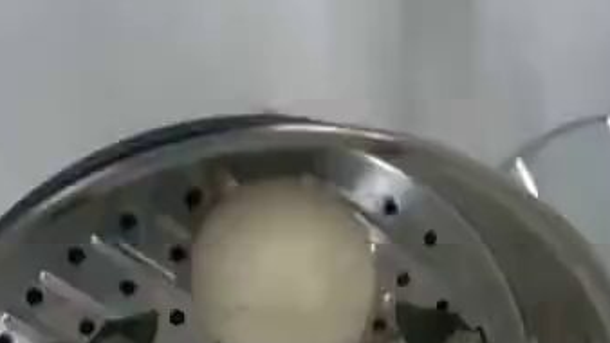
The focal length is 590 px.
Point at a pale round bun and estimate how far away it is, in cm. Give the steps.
Position in the image: (282, 257)
Endpoints: (192, 275), (374, 275)
Span in pixels = 374 - 192 = 182 px
Actual span ≈ 7.0 cm
Distance from the camera = focal length · actual span / span in pixels = 590 · 7.0 / 182 = 22.7 cm
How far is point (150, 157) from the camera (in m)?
0.17
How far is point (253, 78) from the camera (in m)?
0.40
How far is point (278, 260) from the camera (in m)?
0.21
